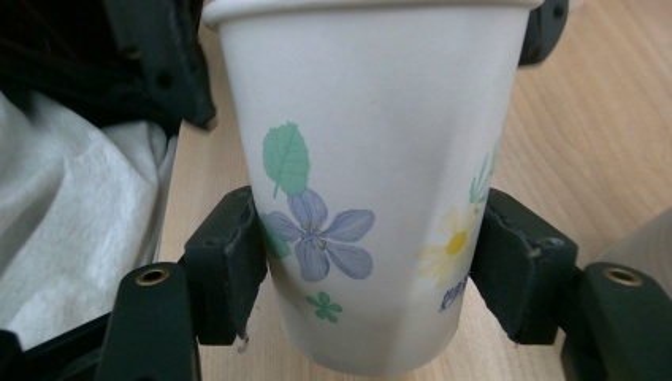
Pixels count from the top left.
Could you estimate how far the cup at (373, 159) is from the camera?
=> 58 mm
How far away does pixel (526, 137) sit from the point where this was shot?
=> 212 mm
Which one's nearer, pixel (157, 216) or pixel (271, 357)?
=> Pixel (271, 357)
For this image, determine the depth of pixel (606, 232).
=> 177 mm
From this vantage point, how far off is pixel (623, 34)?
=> 245 mm
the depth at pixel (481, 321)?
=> 164 mm
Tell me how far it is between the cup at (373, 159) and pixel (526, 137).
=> 193 mm
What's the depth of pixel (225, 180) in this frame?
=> 228 mm
